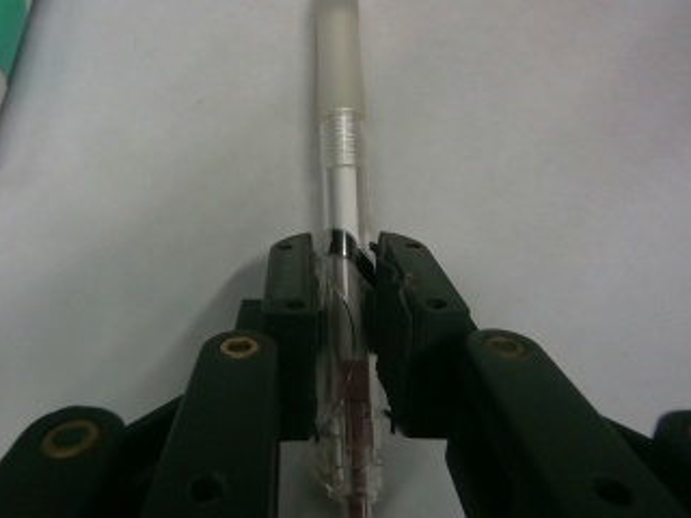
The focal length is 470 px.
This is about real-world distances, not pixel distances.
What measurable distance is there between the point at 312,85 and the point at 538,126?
2.34 inches

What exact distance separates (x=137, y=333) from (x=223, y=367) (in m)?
0.049

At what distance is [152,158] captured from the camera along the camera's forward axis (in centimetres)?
11.1

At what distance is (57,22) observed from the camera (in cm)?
11.9

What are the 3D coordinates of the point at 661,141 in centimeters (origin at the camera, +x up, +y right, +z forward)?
(3.0, 8.1, 12.8)

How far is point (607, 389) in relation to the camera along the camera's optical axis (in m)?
0.109

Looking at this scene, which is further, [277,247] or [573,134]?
[573,134]

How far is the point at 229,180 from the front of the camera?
0.112 meters

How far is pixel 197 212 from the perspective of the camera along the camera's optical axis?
0.109m

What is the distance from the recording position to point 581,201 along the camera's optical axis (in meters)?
0.121

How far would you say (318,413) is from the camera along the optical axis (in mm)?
84

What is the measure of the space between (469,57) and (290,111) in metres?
0.051

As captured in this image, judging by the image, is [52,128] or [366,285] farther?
[52,128]

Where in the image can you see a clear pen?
(340, 203)

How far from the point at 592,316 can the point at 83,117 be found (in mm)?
132

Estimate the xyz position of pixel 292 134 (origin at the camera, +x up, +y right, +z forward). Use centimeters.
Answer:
(3.1, -1.4, 11.7)

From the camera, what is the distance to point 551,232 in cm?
11.8
